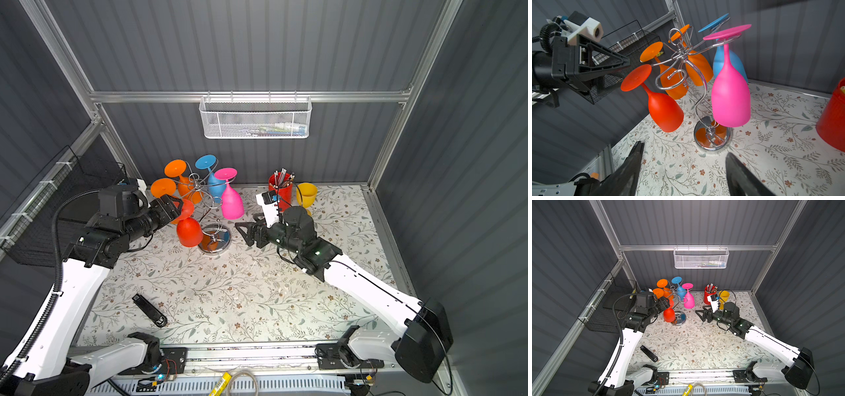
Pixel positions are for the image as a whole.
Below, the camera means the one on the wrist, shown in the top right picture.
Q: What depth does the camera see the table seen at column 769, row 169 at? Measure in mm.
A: 300 millimeters, roughly.
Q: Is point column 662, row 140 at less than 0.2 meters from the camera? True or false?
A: false
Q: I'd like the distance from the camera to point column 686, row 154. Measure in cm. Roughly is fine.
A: That's 42 centimeters.
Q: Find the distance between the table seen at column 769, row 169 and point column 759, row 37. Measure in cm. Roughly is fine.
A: The distance is about 43 centimeters.
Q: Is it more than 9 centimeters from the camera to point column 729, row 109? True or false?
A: true
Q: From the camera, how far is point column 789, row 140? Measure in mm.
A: I'd say 325 millimeters.
